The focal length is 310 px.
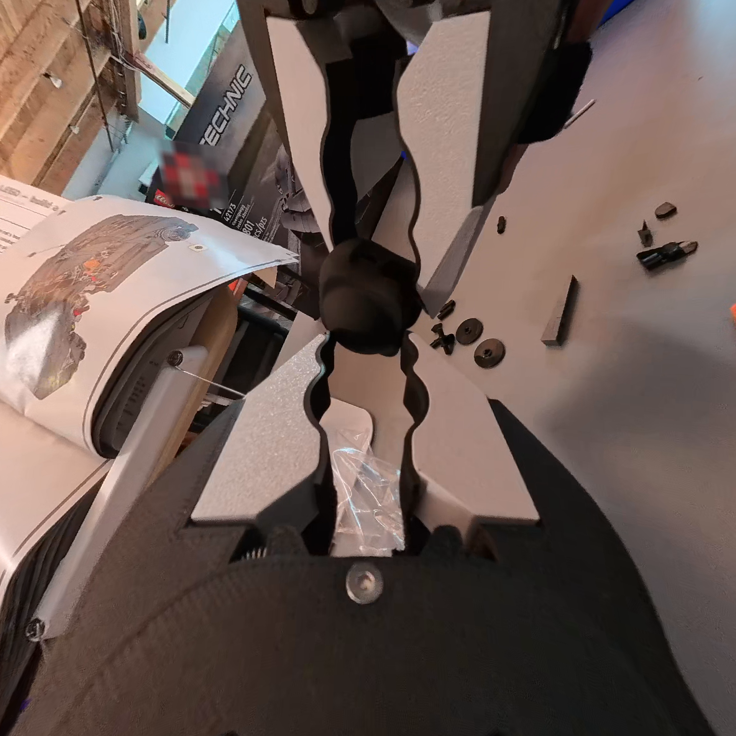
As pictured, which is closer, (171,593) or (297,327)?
(171,593)

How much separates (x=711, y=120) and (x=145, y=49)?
7624 mm

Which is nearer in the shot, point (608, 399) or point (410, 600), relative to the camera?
point (410, 600)

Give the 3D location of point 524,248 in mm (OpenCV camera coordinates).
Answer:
(127, -97, 250)

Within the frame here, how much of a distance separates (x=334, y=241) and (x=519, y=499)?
125mm

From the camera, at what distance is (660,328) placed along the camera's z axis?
6.41 inches

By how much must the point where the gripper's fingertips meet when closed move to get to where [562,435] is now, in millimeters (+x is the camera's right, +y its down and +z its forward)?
(112, 54, 26)

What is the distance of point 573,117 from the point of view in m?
0.26

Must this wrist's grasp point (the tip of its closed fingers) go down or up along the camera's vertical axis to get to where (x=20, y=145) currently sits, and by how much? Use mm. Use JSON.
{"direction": "up", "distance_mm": 3126}

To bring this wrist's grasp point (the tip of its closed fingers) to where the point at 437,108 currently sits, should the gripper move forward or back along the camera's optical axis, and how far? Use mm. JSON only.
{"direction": "back", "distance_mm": 69}

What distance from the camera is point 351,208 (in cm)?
13.8

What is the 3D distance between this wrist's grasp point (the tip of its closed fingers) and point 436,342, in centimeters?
14.0

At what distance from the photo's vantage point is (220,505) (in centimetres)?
6.4

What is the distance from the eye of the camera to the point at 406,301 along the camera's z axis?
13.1cm

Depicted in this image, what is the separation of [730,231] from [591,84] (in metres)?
0.20

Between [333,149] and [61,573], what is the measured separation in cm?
29.7

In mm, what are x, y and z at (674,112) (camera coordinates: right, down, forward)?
(200, -167, 201)

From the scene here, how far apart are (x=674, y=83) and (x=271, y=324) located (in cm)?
125.9

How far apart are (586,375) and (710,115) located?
6.82 inches

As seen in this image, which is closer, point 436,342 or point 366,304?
point 366,304

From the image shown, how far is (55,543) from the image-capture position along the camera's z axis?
197 mm

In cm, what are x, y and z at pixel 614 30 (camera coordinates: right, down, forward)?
(21.4, -29.3, 26.8)

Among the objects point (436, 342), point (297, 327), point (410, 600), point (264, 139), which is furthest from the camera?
point (297, 327)

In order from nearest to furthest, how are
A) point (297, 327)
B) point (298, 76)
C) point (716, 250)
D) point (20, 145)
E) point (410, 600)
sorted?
point (410, 600) → point (298, 76) → point (716, 250) → point (297, 327) → point (20, 145)

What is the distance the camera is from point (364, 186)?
147 mm

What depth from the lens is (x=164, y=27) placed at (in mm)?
4753

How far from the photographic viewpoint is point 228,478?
7.0cm
